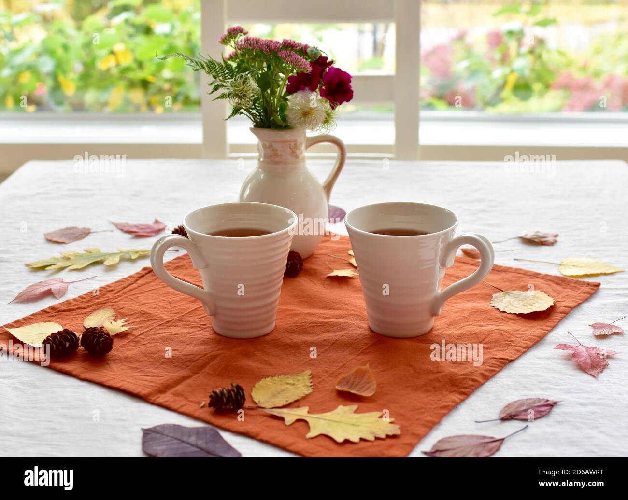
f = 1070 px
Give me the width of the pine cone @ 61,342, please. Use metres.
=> 0.021 metres
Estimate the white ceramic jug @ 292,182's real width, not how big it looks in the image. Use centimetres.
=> 11.2 centimetres
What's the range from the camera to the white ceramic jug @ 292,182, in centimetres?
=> 108.9 centimetres
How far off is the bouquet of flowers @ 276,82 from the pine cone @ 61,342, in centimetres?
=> 32.8 centimetres
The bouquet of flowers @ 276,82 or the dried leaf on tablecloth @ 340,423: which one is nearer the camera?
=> the dried leaf on tablecloth
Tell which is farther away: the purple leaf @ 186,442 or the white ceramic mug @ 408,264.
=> the white ceramic mug
